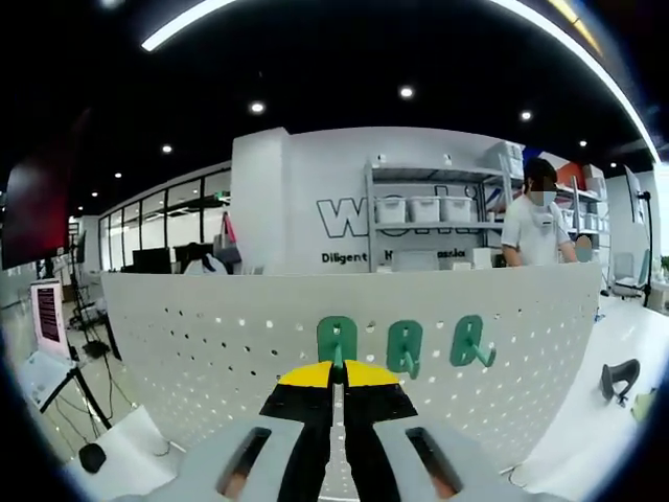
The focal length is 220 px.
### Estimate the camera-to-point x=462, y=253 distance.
239 cm

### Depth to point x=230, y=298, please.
16 cm

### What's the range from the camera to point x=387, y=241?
248 cm

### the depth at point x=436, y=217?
193 cm

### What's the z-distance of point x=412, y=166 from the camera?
191 cm

